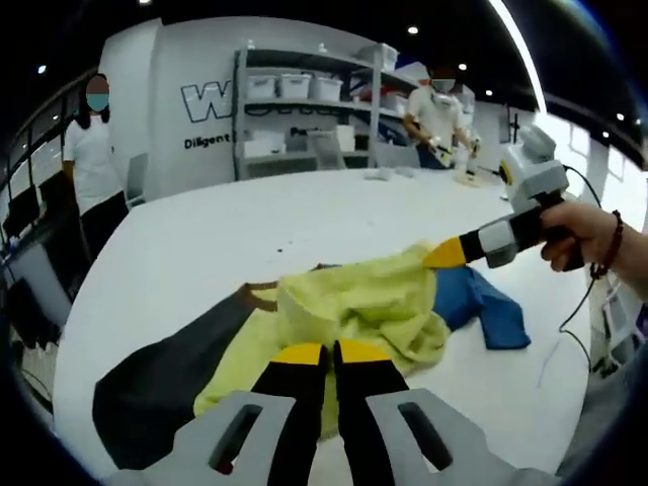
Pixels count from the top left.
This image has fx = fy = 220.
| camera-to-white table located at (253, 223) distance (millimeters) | 484 |
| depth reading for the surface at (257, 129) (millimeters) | 2121 |
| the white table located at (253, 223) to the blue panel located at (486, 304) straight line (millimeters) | 500 |
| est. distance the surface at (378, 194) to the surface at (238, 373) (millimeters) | 671 |
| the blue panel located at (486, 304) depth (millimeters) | 260 |
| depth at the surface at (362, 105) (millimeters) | 2004 |
